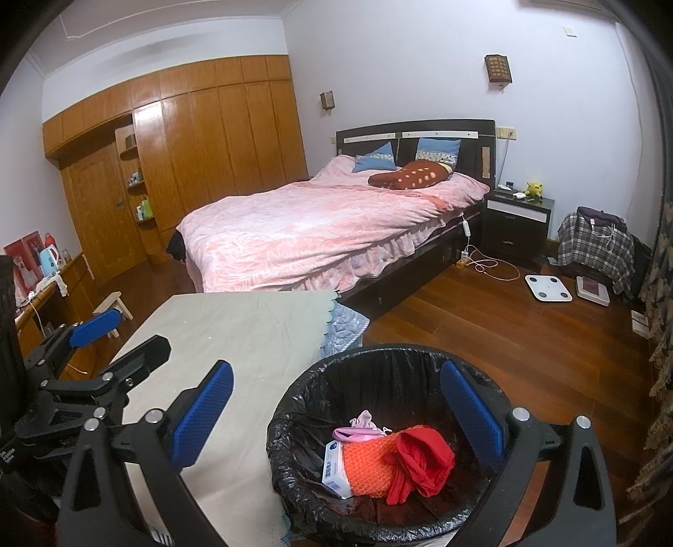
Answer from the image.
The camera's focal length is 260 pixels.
| sensor-to-orange knitted cloth at (366,467) distance | 326 mm |
| sensor-to-point at (528,359) distance | 875 mm |
| sensor-to-brown wooden floor at (505,328) distance | 1064 mm |
| sensor-to-point at (508,436) distance | 61 mm |
| sensor-to-pink-quilted bed at (315,232) distance | 1030 mm |
| sensor-to-beige cloth-covered table at (235,337) distance | 535 mm |
| more distant: the round black-lined trash bin at (379,421) or the small white carton at (334,469) | The round black-lined trash bin |
| the point at (343,247) vs the point at (230,201) nearer | The point at (343,247) |
